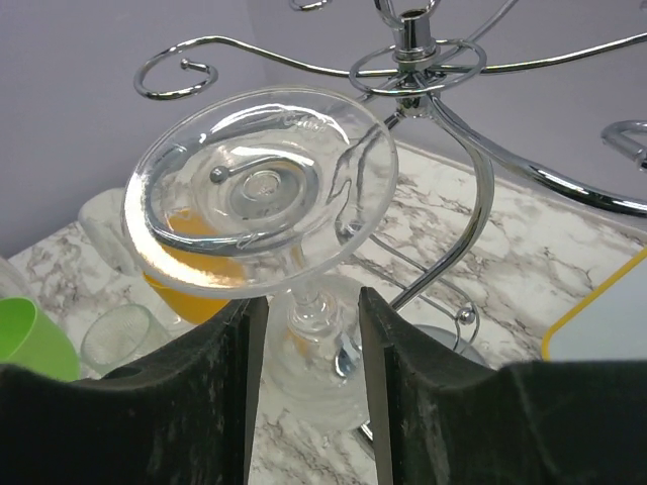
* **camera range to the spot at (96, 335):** 14 in
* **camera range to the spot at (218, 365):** 3 in
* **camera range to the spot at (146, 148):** 31 in
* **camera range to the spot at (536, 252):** 19 in
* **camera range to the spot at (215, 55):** 32 in
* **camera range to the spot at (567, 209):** 21 in
